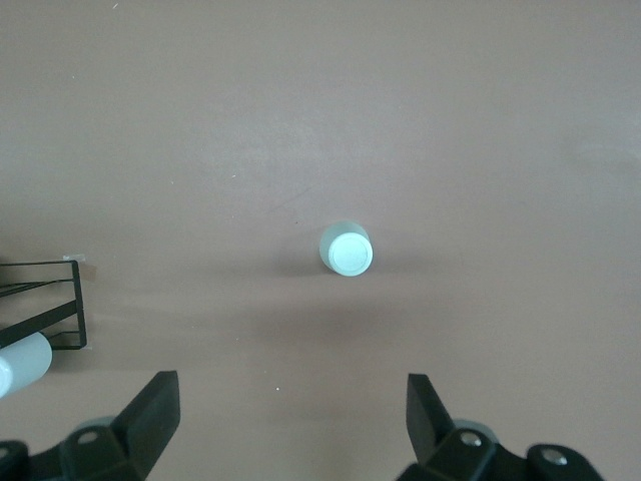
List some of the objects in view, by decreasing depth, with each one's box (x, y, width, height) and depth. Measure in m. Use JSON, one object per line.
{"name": "black metal rack", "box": [0, 261, 87, 89], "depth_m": 0.573}
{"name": "white paper roll", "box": [0, 333, 52, 65], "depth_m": 0.452}

